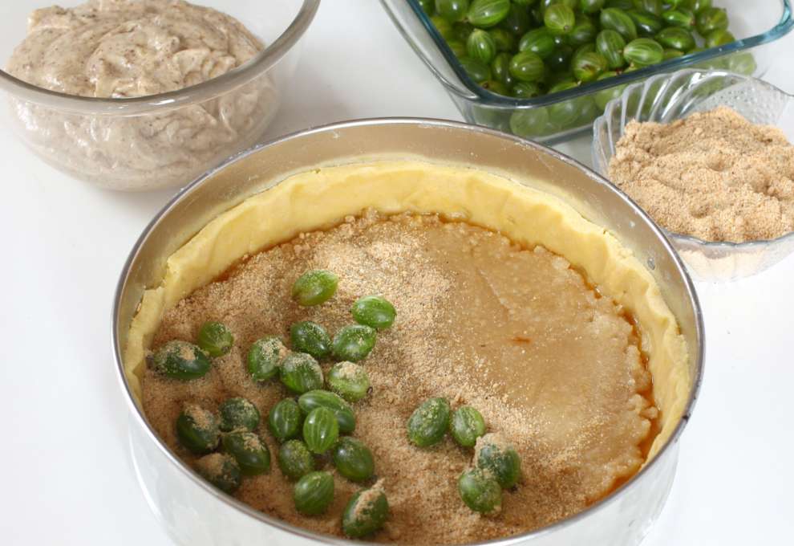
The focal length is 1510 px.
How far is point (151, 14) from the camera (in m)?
0.764
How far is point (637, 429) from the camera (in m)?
0.627
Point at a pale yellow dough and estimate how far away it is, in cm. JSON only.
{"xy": [424, 197], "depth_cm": 70.3}
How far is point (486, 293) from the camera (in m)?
0.674
